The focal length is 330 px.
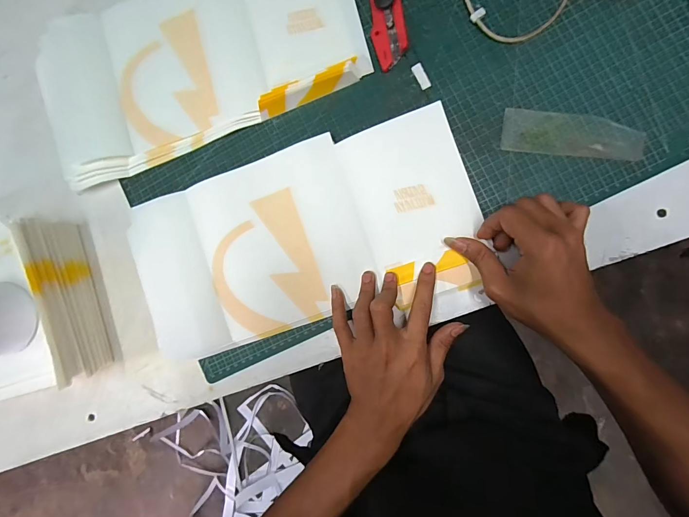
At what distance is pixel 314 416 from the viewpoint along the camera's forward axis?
0.459 metres

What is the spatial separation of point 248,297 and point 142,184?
0.188 meters

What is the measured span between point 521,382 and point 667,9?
40.9 cm

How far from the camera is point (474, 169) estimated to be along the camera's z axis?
1.100ft

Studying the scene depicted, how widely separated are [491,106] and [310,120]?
0.187 metres

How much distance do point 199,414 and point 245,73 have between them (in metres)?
1.096

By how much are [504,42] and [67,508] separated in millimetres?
1932

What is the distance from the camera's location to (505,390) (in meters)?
0.406

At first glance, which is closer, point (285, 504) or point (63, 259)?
point (285, 504)

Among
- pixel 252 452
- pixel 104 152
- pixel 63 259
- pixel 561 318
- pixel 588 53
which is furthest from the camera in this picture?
pixel 252 452

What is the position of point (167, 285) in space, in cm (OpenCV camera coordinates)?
(-19.5, 2.9, 36.8)

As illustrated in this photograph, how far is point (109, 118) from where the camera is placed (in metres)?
0.406

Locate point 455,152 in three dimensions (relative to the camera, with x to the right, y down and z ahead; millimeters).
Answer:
(110, -105, 331)

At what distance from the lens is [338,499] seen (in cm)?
31.3

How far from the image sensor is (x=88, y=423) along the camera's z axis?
1.343 feet

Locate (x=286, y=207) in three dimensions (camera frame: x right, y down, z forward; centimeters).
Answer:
(-6.1, -5.4, 35.6)

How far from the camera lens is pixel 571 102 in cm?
32.2

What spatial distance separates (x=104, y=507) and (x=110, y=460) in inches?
7.57

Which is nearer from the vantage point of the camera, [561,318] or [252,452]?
[561,318]

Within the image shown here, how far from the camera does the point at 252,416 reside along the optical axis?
108.9 cm

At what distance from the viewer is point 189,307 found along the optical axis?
1.214 feet

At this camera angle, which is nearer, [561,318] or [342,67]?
[561,318]

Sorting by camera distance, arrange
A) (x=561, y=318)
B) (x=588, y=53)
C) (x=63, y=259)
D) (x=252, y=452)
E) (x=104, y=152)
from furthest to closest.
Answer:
(x=252, y=452)
(x=104, y=152)
(x=63, y=259)
(x=588, y=53)
(x=561, y=318)
